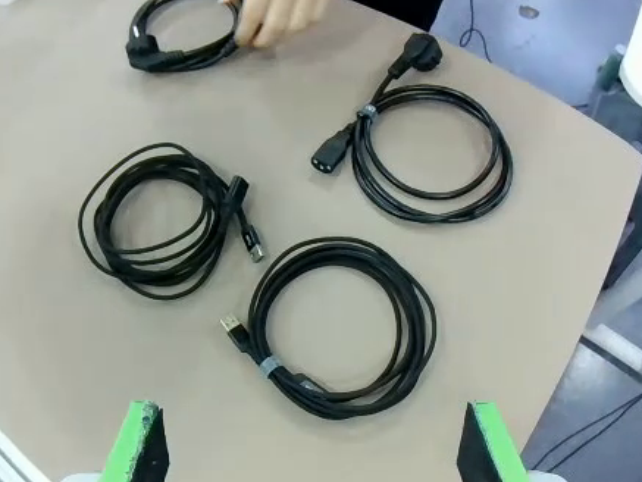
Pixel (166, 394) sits 0.421 meters from the camera.
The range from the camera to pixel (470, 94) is 0.536 meters.
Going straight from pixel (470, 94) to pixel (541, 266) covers 0.198 meters.
